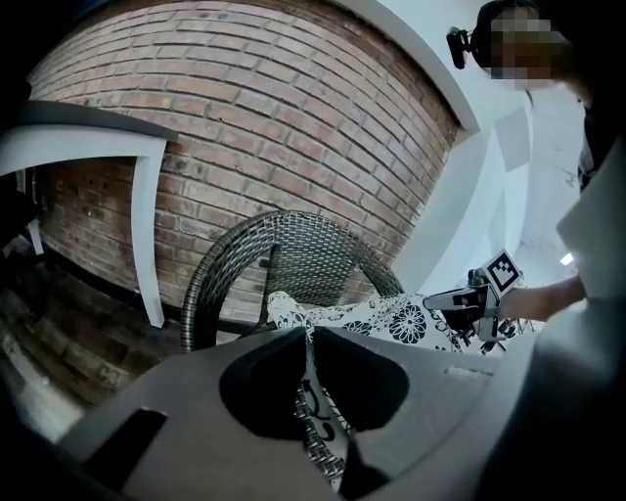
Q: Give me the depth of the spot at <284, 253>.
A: roughly 0.353 m
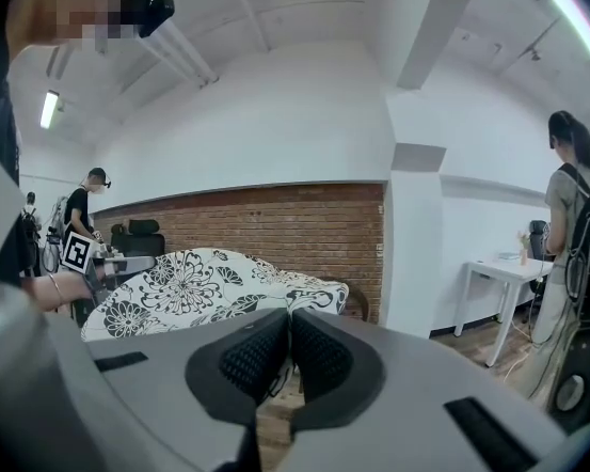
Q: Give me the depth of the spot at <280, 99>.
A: roughly 1.140 m
